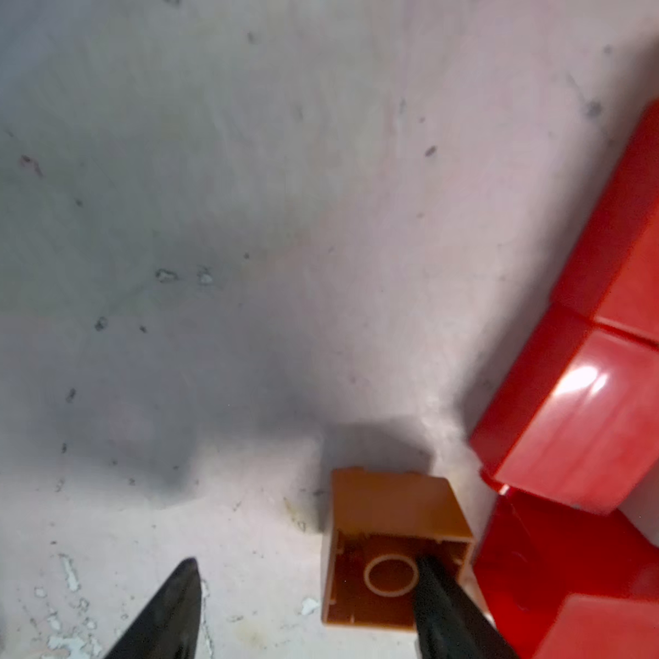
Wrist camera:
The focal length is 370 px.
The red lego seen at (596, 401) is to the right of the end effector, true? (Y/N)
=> Y
